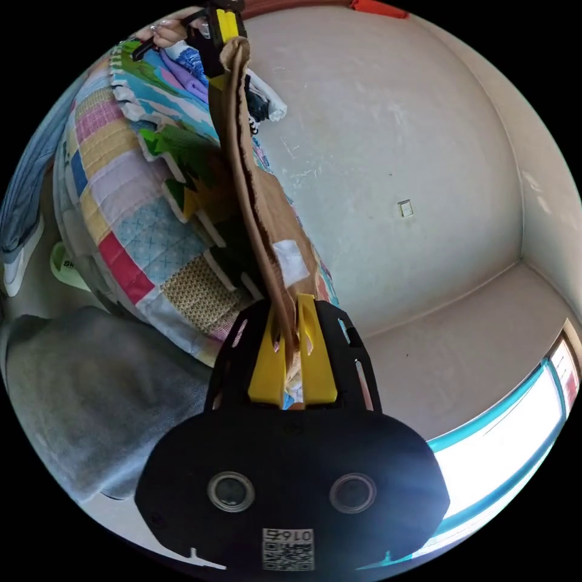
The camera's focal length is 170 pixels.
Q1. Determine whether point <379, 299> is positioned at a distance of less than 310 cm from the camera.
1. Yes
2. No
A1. 1

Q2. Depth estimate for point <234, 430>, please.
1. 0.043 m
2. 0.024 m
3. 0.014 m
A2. 1

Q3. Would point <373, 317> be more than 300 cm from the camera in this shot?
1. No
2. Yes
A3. 1

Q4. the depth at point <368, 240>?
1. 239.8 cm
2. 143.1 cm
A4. 2

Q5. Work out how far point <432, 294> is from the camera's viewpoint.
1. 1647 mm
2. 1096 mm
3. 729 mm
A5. 1

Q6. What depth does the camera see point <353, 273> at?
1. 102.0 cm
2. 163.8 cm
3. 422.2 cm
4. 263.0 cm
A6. 2

